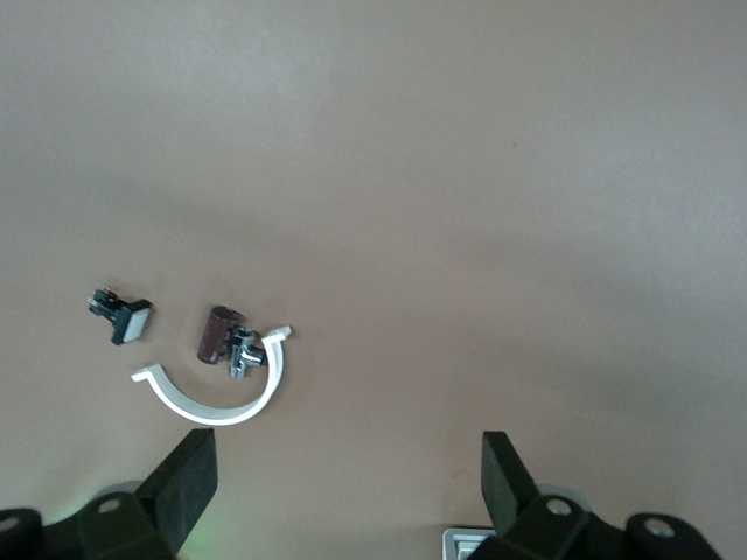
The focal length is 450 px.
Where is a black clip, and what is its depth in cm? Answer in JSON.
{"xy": [123, 317], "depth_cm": 49.7}
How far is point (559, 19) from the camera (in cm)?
40.7
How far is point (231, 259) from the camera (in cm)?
49.8
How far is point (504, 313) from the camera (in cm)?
48.8
